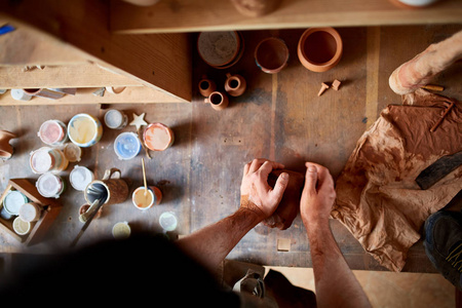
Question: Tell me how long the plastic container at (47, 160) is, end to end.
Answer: 10.1 centimetres

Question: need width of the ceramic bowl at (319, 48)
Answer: 10.7 centimetres

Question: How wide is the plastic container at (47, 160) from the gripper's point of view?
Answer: 6.4 centimetres

